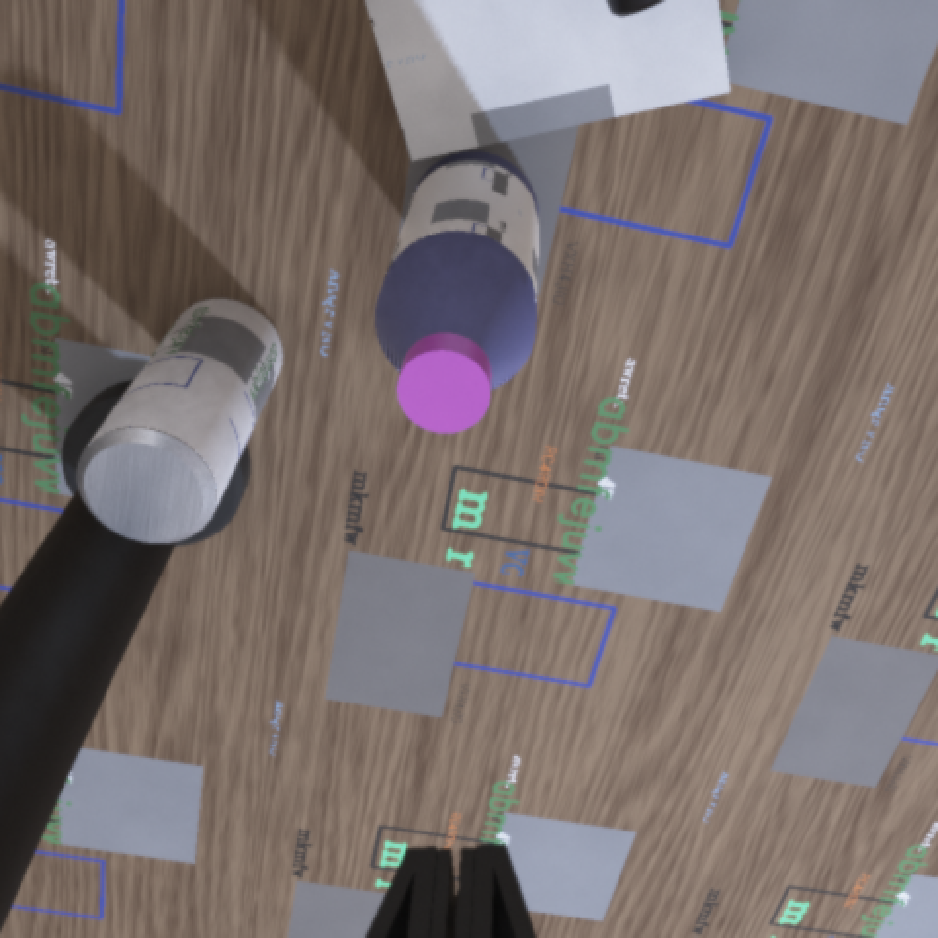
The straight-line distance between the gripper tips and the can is 34.9 cm.
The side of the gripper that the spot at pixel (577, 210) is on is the right.
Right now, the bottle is 28.6 cm from the gripper tips.
